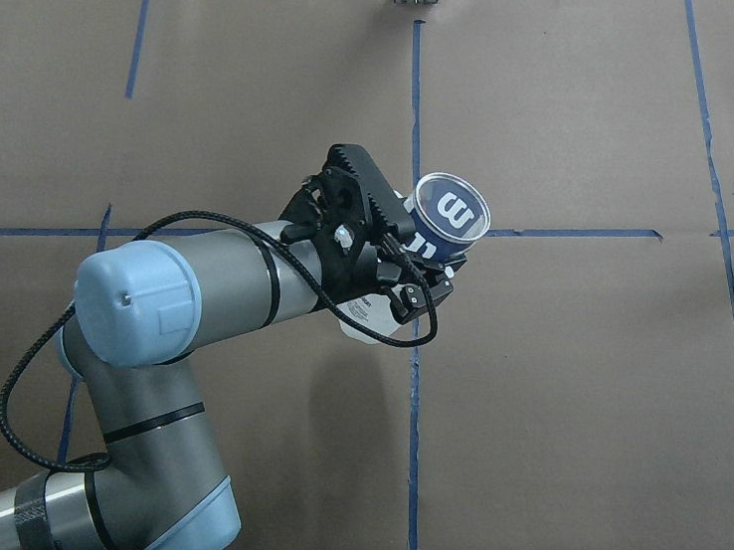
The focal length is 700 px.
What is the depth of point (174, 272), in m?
0.431
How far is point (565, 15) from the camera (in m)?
1.028
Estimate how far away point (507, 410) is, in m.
0.817
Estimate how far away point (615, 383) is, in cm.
82.7
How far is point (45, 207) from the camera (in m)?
0.903
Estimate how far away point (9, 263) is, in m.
0.881
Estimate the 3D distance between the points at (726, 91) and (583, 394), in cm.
49.6
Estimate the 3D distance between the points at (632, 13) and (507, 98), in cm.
24.2
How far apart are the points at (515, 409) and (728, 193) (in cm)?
41.6
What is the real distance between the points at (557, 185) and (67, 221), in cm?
64.1
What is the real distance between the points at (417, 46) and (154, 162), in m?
0.401
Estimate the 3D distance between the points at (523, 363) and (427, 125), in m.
0.359
